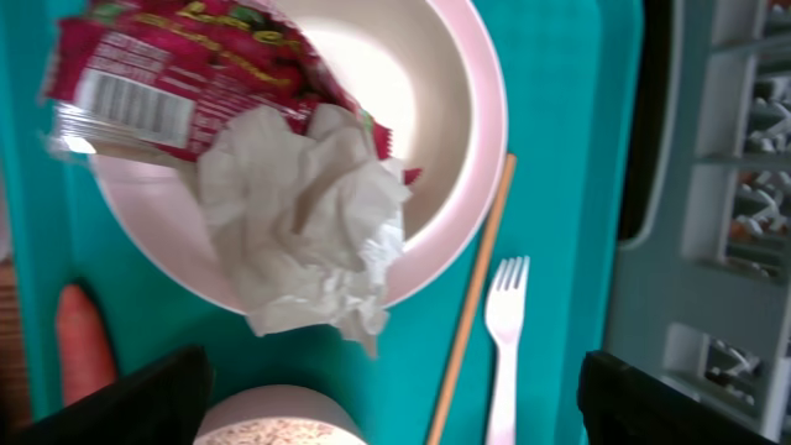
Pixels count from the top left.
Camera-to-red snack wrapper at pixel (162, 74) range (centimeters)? 11.9
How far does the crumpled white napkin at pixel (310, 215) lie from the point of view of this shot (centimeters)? 12.5
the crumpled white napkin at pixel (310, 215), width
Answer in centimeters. 7.2
